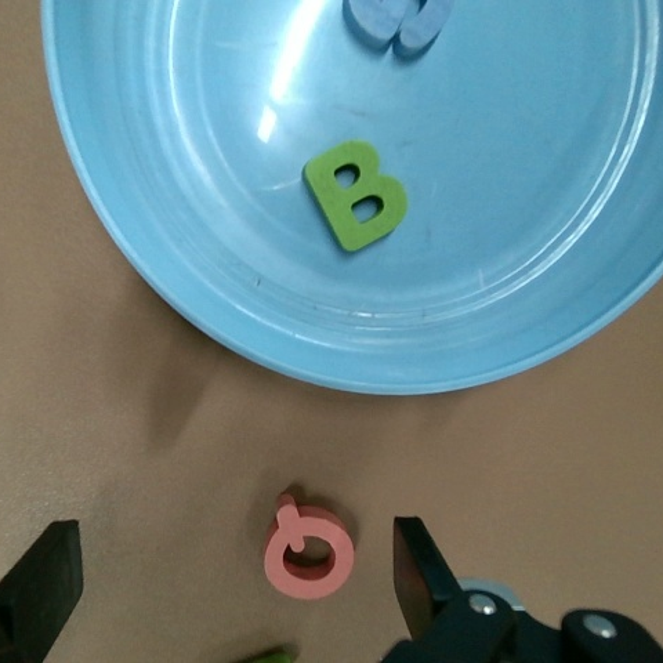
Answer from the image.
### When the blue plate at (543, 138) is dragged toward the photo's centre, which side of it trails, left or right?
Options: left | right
right

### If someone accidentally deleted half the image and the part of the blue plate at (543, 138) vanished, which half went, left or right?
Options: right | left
right

